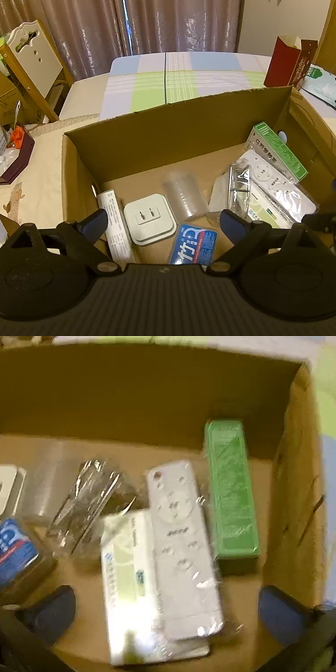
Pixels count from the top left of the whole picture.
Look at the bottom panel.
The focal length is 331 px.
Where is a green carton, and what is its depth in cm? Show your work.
Position in the image: (231, 492)
Endpoints: (209, 500), (253, 494)
Size in pixels = √((253 - 209)² + (500 - 494)²) = 44 px
Actual size ≈ 3.2 cm
Distance = focal length · actual size / size in pixels = 331 · 3.2 / 44 = 24.1 cm
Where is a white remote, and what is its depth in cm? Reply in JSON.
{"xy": [183, 545], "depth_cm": 23.4}
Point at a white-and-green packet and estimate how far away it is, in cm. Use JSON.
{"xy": [127, 584], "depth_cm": 24.1}
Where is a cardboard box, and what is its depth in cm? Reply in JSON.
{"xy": [121, 381], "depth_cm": 24.5}
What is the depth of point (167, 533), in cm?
24.2
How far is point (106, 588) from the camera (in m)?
0.241
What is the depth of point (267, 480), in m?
0.295
